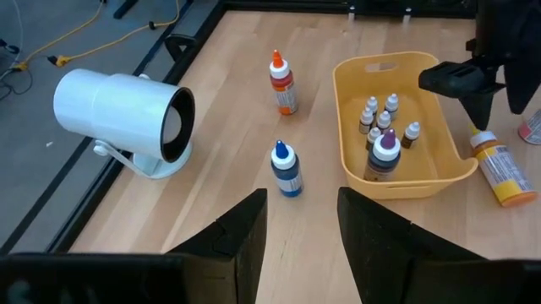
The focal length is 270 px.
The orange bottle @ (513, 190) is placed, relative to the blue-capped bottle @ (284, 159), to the right in this shot.
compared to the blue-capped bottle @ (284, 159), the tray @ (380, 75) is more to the right in this shot.
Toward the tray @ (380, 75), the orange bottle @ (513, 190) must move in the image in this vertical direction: up.
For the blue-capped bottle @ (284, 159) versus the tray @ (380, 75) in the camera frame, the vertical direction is down.
